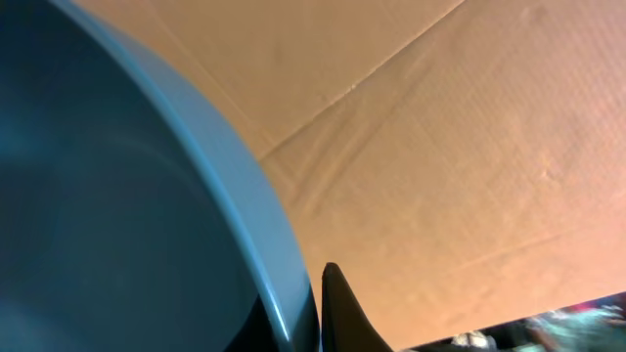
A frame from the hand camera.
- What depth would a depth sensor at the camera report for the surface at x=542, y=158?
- about 32.6 cm
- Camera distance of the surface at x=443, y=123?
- about 33.7 cm
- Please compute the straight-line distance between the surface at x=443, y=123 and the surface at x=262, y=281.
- about 32.0 cm
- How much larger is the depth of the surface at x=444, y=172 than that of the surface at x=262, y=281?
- about 29.5 cm
